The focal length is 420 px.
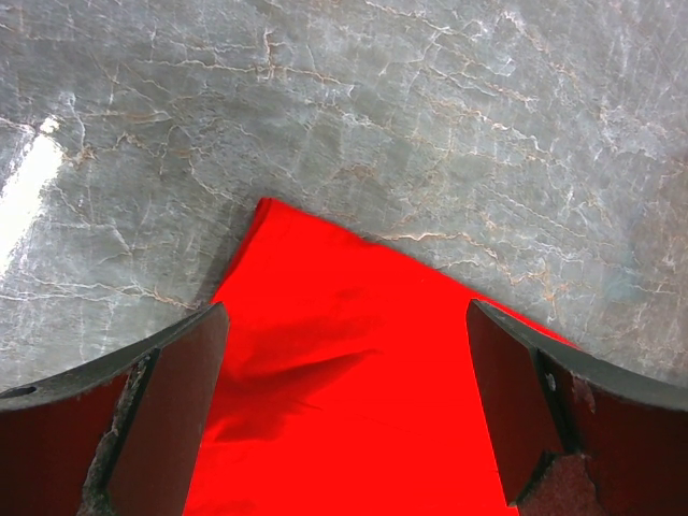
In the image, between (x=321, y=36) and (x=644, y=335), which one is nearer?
(x=321, y=36)

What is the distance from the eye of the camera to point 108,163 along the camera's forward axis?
0.569ft

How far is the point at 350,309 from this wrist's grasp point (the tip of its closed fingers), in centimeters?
8.7

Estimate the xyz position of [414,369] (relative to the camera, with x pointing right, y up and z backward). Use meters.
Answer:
(0.042, -0.071, -0.273)

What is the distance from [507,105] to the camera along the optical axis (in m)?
0.270

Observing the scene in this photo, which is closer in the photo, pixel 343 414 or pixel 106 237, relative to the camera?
pixel 106 237

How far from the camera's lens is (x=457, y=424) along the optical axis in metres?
0.310

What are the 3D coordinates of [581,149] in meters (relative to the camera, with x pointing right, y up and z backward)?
(0.174, 0.083, -0.315)

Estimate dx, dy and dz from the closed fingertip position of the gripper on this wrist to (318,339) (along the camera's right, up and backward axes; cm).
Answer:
(-1.5, -2.4, -7.7)

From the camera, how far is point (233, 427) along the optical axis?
0.192 meters

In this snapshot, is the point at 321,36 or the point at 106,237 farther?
the point at 321,36

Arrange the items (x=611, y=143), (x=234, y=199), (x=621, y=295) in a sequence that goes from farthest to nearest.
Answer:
(x=621, y=295)
(x=611, y=143)
(x=234, y=199)

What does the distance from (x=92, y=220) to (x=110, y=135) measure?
1.42 inches

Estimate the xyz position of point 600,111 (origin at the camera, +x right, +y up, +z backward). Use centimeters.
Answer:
(19.0, 11.3, -31.6)

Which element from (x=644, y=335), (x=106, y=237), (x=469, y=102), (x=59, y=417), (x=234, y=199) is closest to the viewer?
(x=59, y=417)

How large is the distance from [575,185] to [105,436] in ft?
1.118

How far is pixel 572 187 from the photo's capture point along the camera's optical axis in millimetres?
321

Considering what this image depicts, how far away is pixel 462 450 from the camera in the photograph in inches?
12.59

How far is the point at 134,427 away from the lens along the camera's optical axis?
0.085 meters

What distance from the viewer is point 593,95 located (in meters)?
0.308

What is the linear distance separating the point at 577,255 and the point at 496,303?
4.06 inches

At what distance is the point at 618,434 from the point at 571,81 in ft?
0.979

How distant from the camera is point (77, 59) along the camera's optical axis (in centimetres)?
16.1

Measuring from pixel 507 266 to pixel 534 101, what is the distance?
0.114m

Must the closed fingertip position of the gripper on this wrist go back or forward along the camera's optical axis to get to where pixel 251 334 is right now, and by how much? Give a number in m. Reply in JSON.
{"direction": "forward", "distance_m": 0.061}

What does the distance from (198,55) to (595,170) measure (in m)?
0.299

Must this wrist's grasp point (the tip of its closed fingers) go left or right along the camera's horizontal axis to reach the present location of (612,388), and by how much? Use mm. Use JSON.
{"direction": "right", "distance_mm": 47}
